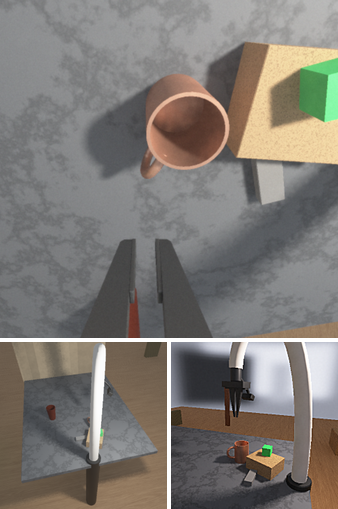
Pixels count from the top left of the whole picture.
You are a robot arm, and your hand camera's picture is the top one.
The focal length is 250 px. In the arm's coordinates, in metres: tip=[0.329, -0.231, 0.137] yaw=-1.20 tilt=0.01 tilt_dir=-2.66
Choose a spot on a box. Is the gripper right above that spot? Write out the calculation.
Box: at (279, 114)
Going straight down, the gripper lands at: (144, 107)
Gap right in the picture ≈ 0.123 m
Gap up in the picture ≈ 0.006 m, after correcting for the viewing angle (in raw pixels, the point is below the landing spot)
Picture right, in the arm's axes = (cos(yaw), sin(yaw)) = (cos(-1.20), sin(-1.20)) = (0.362, -0.932)
Picture up, in the arm's axes = (-sin(yaw), cos(yaw)) = (0.932, 0.362)
Move = gap right * picture right + gap up * picture up = 0.123 * (0.362, -0.932) + 0.006 * (0.932, 0.362) = (0.050, -0.112) m
New position = tip + move = (0.329, -0.231) + (0.050, -0.112) = (0.379, -0.343) m
Length of the move = sqrt(0.050^2 + (-0.112)^2) = 0.123 m
Lined up (within 0.02 m)? 0.123 >= 0.02, so no
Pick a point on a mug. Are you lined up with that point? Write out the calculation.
Mug: at (181, 125)
Going straight down, the gripper lands at: (144, 107)
Gap right in the picture ≈ 0.043 m
Gap up in the picture ≈ -0.021 m
Picture right, in the arm's axes = (cos(yaw), sin(yaw)) = (cos(-1.20), sin(-1.20)) = (0.362, -0.932)
Picture up, in the arm's axes = (-sin(yaw), cos(yaw)) = (0.932, 0.362)
Move = gap right * picture right + gap up * picture up = 0.043 * (0.362, -0.932) + (-0.021) * (0.932, 0.362) = (-0.004, -0.048) m
New position = tip + move = (0.329, -0.231) + (-0.004, -0.048) = (0.325, -0.279) m
Length of the move = sqrt((-0.004)^2 + (-0.048)^2) = 0.048 m
Lined up (within 0.02 m)? 0.048 >= 0.02, so no
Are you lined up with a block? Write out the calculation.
Block: at (333, 88)
Going straight down, the gripper lands at: (144, 107)
Gap right in the picture ≈ 0.137 m
Gap up in the picture ≈ 0.037 m
Picture right, in the arm's axes = (cos(yaw), sin(yaw)) = (cos(-1.20), sin(-1.20)) = (0.362, -0.932)
Picture up, in the arm's axes = (-sin(yaw), cos(yaw)) = (0.932, 0.362)
Move = gap right * picture right + gap up * picture up = 0.137 * (0.362, -0.932) + 0.037 * (0.932, 0.362) = (0.084, -0.114) m
New position = tip + move = (0.329, -0.231) + (0.084, -0.114) = (0.413, -0.345) m
Length of the move = sqrt(0.084^2 + (-0.114)^2) = 0.142 m
Lined up (within 0.02 m)? 0.142 >= 0.02, so no
